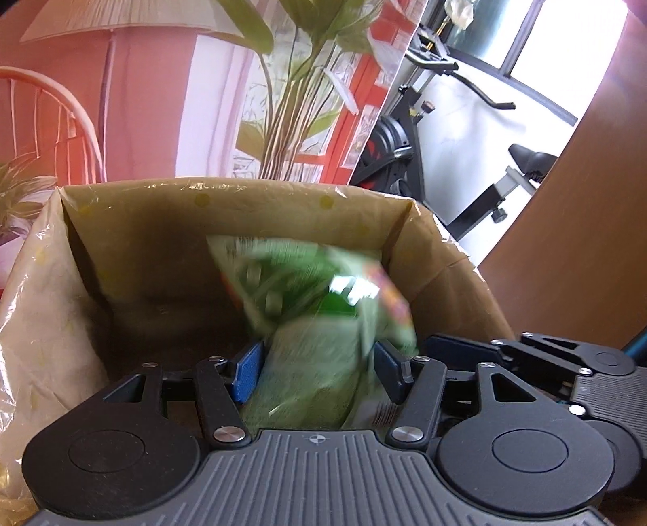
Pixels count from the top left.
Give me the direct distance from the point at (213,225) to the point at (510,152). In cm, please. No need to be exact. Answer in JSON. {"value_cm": 89}
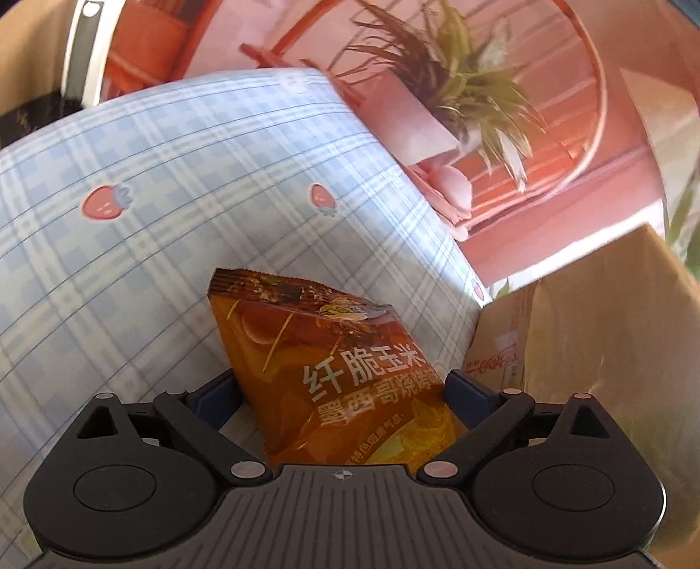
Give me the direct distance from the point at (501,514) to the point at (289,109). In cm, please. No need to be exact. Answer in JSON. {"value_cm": 32}
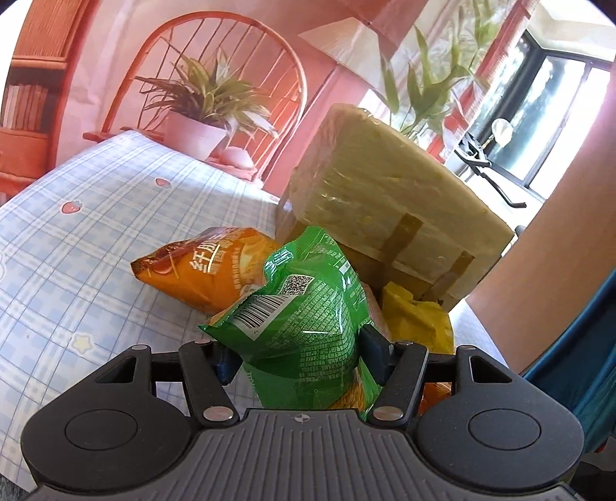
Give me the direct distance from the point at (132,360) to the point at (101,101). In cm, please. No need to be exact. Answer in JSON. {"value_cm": 61}
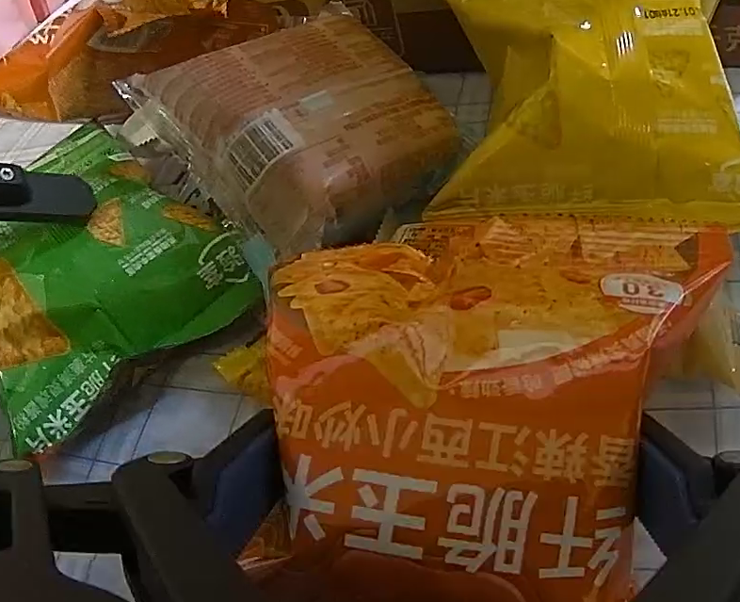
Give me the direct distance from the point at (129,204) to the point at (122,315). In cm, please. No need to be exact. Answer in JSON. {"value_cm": 4}
